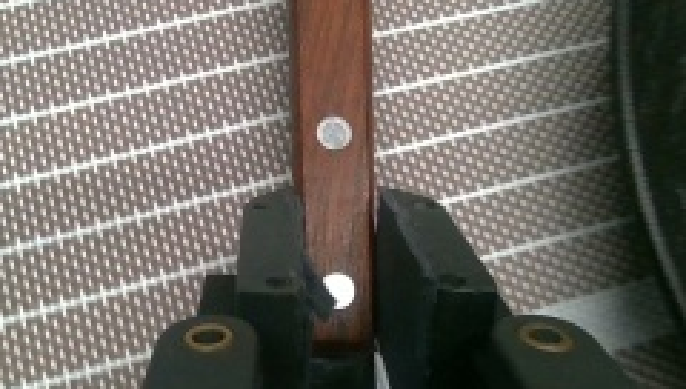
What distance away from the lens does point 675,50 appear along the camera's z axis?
11.9cm

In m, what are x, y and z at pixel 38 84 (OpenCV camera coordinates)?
(-0.060, -0.022, 0.119)

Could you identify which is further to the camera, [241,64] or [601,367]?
[241,64]

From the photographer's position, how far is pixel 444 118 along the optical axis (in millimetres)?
130

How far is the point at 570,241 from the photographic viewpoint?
0.412 feet

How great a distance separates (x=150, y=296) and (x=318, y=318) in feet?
0.118

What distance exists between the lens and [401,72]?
13.1 cm

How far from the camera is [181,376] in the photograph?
64 mm

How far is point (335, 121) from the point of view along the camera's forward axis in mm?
98

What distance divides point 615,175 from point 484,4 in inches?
1.77

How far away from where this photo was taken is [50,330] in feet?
0.345

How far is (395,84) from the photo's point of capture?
0.428 feet

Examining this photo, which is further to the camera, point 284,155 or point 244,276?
point 284,155

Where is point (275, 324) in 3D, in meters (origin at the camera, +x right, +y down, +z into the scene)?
(-0.008, 0.016, 0.074)

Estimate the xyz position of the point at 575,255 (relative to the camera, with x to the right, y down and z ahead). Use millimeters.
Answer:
(45, 12, 125)

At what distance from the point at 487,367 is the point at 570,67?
84mm

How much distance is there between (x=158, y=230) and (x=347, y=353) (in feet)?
0.147

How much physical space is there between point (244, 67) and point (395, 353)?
68 mm

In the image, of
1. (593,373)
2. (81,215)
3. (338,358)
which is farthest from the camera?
(81,215)

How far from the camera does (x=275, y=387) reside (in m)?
0.075

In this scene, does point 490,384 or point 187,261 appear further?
point 187,261

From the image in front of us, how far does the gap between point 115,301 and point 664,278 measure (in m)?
0.092

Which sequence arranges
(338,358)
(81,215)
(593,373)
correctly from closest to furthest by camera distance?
(593,373) < (338,358) < (81,215)
